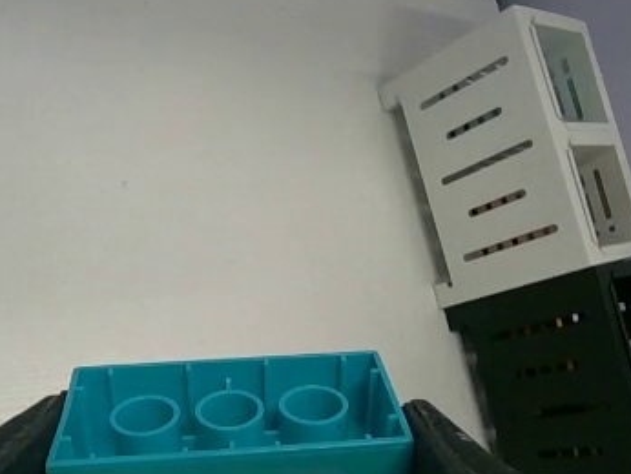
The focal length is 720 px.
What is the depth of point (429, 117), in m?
0.547
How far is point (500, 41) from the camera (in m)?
0.492
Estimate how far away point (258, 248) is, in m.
0.468
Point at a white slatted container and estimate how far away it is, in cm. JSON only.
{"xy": [535, 201], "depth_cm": 49.4}
